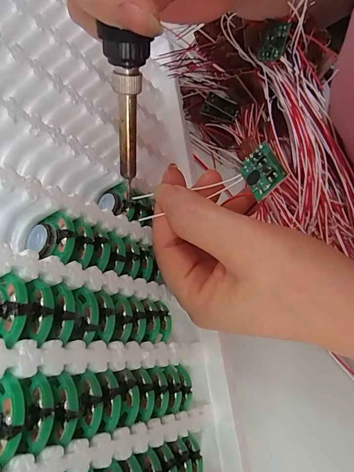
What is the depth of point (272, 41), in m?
0.253
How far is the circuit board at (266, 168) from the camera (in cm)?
16.4
